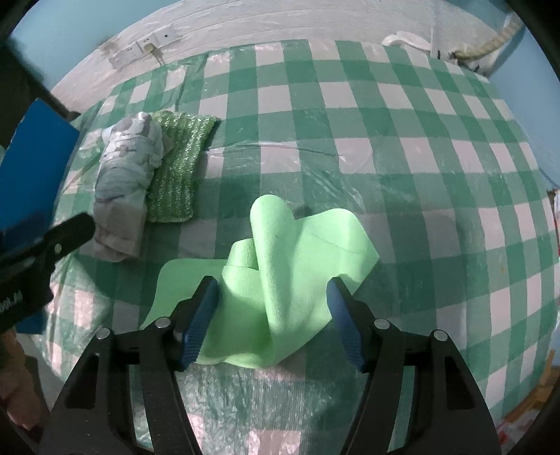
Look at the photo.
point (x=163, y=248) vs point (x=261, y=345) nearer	point (x=261, y=345)
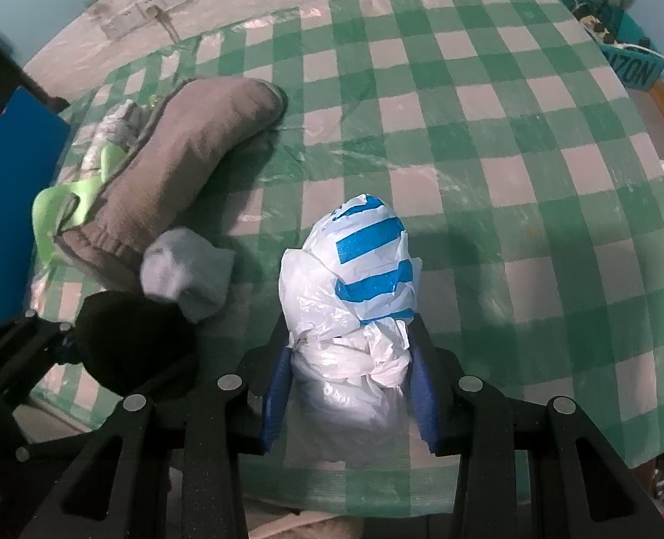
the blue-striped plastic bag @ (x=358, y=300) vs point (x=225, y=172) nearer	the blue-striped plastic bag @ (x=358, y=300)
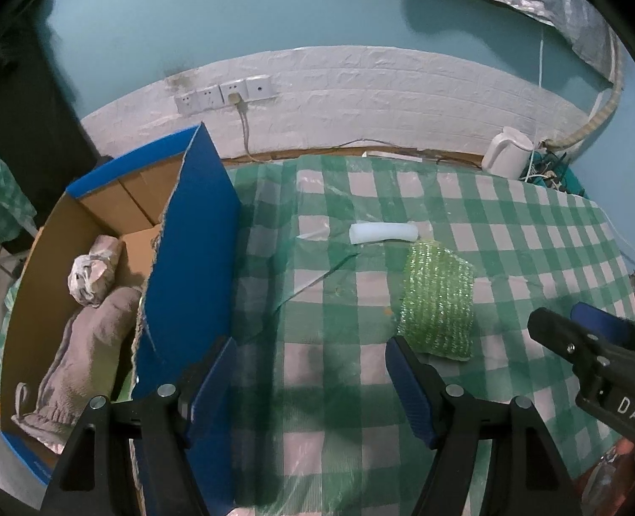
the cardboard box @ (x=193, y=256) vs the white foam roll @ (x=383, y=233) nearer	the cardboard box
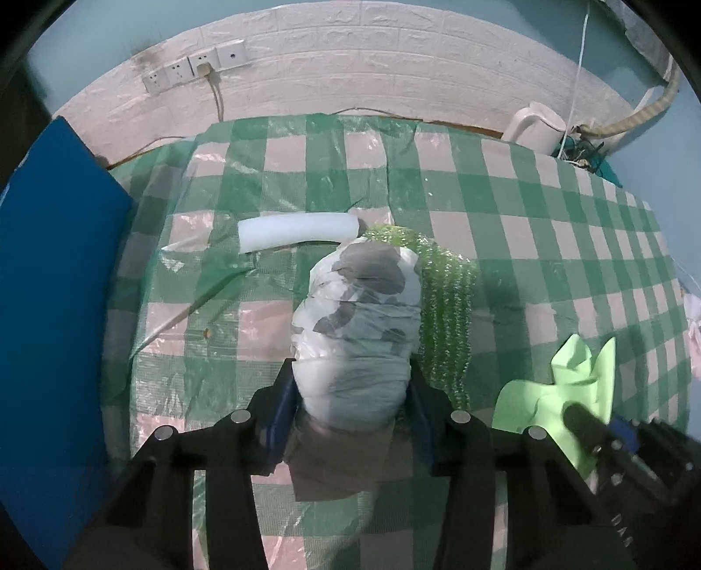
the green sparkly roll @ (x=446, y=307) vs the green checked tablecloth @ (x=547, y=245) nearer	the green sparkly roll
